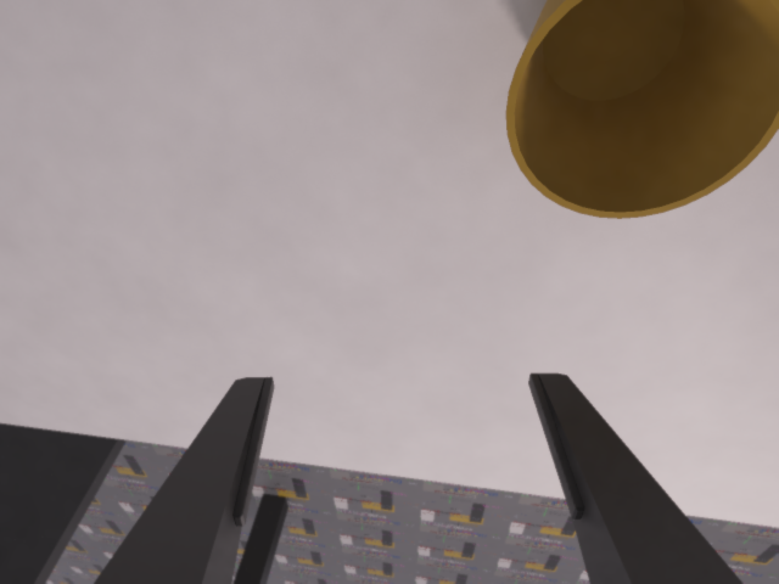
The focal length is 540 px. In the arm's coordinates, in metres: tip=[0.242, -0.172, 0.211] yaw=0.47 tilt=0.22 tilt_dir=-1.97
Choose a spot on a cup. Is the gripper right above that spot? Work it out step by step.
Cup: at (643, 101)
Where the gripper would land: (444, 117)
Gap right in the image ≈ 0.087 m
Gap up in the image ≈ 0.021 m
Image right, in the arm's axes = (cos(yaw), sin(yaw)) = (cos(0.47), sin(0.47)) = (0.892, 0.453)
Image up, in the arm's axes = (-sin(yaw), cos(yaw)) = (-0.453, 0.892)
Move = gap right × image right + gap up × image up = 0.087 × (0.892, 0.453) + 0.021 × (-0.453, 0.892) = (0.068, 0.058) m
New position = tip + move = (0.242, -0.172) + (0.068, 0.058) = (0.310, -0.114) m
Distance to move = √(0.068² + 0.058²) = 0.089 m
Lined up (within 0.02 m)? 0.089 ≥ 0.02, so no
